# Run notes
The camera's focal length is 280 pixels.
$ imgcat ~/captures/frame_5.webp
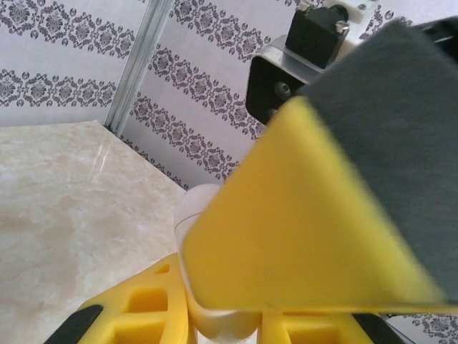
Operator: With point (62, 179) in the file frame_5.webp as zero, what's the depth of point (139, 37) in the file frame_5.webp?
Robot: approximately 19.3 centimetres
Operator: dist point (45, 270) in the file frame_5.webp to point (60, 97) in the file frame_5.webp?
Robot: approximately 40.6 centimetres
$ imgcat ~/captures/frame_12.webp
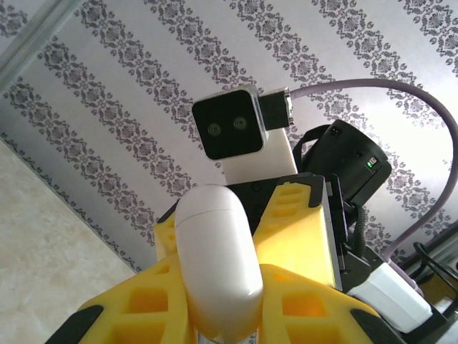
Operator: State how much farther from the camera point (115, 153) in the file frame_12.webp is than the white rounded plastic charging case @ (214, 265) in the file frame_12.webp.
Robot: approximately 62.3 centimetres
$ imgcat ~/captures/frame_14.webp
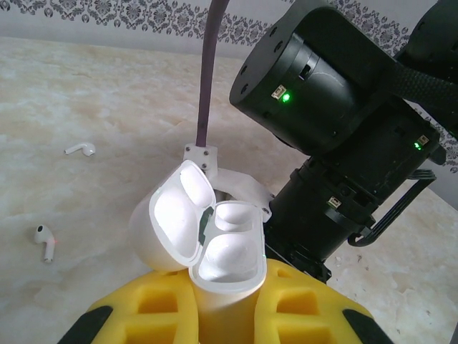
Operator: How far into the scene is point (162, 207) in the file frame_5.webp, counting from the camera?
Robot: approximately 56.2 centimetres
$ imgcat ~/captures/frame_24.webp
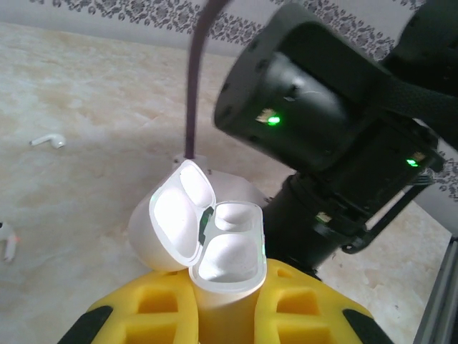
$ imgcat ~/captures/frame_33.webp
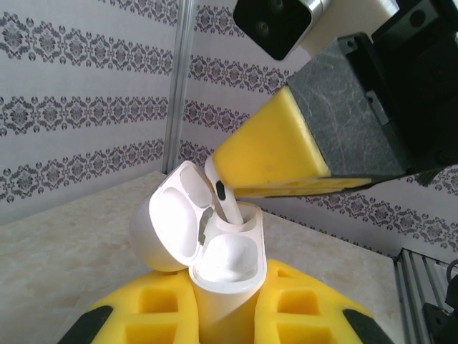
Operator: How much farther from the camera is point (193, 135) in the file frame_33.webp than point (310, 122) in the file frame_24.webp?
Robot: 78.5 centimetres
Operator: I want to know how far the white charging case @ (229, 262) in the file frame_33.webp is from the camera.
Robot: approximately 8.4 centimetres
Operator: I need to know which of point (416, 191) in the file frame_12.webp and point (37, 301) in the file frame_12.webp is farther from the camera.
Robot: point (416, 191) in the file frame_12.webp
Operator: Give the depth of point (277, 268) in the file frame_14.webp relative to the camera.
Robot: approximately 8.1 centimetres
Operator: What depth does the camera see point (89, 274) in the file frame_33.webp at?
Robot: approximately 45.4 centimetres
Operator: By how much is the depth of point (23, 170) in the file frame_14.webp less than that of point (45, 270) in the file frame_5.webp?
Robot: 5.1 centimetres
